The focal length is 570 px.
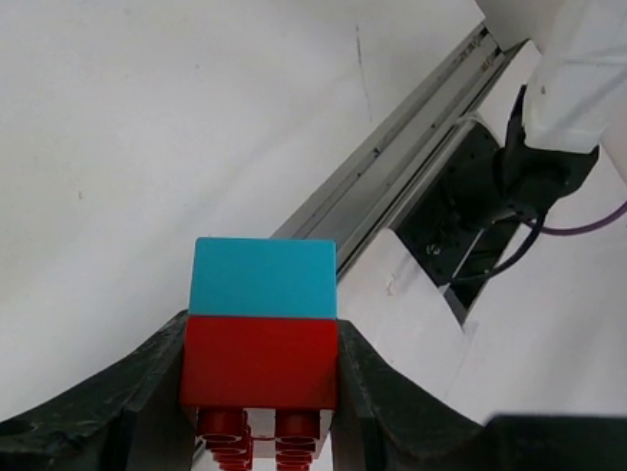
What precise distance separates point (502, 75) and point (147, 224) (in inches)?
19.26

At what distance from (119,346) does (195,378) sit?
26.0 cm

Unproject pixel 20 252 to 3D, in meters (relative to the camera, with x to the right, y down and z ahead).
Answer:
(-0.177, 0.010, 0.330)

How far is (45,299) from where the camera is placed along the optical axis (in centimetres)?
33.1

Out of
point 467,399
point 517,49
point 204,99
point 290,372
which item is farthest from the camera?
point 517,49

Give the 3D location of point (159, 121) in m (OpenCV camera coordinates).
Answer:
(-0.112, -0.083, 0.410)

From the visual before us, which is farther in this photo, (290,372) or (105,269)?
(105,269)

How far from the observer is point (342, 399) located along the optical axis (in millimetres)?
110

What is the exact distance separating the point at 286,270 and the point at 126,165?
11.52 inches

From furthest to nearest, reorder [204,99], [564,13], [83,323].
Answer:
[204,99], [564,13], [83,323]

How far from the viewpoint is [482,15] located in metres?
0.71

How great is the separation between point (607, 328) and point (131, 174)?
589 mm

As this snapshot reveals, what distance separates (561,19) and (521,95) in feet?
0.35

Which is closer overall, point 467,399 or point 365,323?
point 365,323

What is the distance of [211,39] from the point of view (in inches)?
17.96

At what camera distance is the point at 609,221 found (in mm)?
727

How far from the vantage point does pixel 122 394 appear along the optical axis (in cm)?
8.7

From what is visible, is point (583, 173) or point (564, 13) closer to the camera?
point (564, 13)

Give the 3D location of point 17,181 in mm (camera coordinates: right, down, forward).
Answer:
(-183, -33, 340)

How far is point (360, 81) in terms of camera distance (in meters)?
0.55

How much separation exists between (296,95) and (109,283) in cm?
23.5

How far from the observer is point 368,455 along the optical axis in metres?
0.08

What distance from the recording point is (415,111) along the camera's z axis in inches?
23.81
